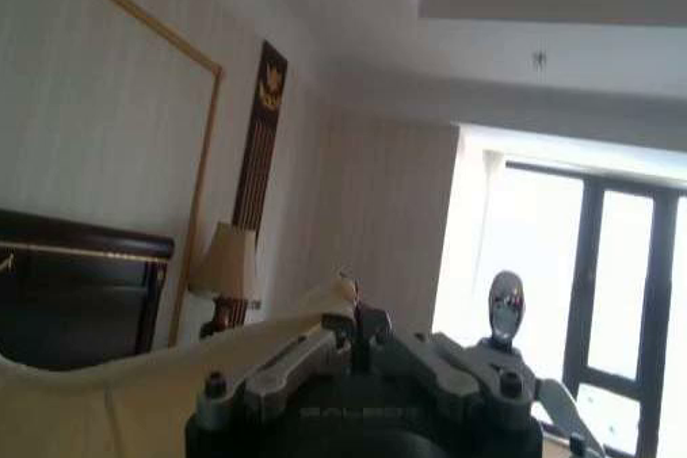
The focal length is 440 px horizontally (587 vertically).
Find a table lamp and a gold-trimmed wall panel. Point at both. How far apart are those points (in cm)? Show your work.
Table lamp: pixel (225, 267), depth ≈ 247.6 cm
Gold-trimmed wall panel: pixel (157, 156), depth ≈ 230.6 cm
Offset across the image ≈ 56.1 cm
Depth offset = 247.6 − 230.6 = 17.0 cm
Straight-line distance = √(offset across the image² + depth offset²) = √(56.1² + 17.0²) = 58.6 cm
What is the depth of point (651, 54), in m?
2.503
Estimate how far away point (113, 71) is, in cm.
201.5
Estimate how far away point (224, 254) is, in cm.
250.2
